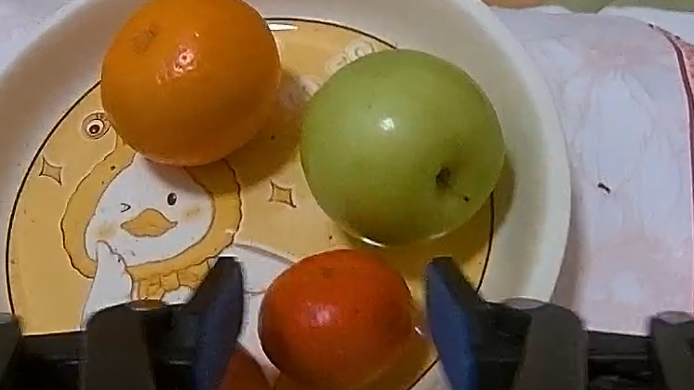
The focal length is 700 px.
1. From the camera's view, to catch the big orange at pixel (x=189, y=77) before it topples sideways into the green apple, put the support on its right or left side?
Right
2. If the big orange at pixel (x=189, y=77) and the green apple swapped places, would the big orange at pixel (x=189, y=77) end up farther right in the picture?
Yes
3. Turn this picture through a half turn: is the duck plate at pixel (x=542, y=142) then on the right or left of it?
Left
